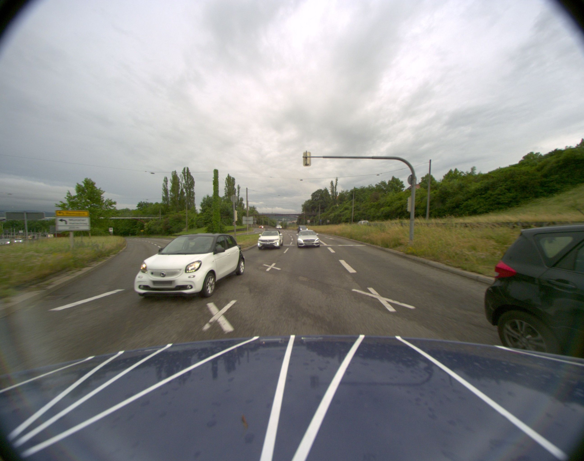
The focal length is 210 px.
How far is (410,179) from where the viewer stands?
37.4ft

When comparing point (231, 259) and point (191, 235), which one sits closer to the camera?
point (231, 259)

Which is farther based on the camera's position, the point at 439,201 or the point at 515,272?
the point at 439,201

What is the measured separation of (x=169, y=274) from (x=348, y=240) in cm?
2159

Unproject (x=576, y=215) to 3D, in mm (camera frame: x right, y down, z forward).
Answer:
(23158, -1373, 16786)

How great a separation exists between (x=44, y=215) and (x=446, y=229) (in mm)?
29627

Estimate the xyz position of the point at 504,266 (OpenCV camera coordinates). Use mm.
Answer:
(2553, 405, 2480)

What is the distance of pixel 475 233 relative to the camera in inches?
363

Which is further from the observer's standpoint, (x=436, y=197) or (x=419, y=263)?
(x=436, y=197)

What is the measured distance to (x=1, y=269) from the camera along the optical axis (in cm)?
545

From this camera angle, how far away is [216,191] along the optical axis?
34856 millimetres

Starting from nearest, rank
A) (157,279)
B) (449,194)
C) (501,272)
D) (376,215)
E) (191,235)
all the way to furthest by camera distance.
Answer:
1. (501,272)
2. (157,279)
3. (449,194)
4. (191,235)
5. (376,215)

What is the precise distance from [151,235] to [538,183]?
96042mm

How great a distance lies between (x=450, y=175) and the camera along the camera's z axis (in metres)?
60.5

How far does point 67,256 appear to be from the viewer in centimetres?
825

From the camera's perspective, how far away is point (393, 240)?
13.3 metres

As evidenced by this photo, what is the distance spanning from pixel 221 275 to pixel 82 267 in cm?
808

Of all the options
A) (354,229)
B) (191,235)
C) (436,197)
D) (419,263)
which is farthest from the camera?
(191,235)

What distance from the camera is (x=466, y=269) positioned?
3111mm

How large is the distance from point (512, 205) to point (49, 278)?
132ft

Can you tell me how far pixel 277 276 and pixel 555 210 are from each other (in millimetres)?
28368

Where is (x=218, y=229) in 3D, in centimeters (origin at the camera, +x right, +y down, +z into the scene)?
(-1284, -57, 3527)

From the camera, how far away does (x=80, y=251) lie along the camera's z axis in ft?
34.1
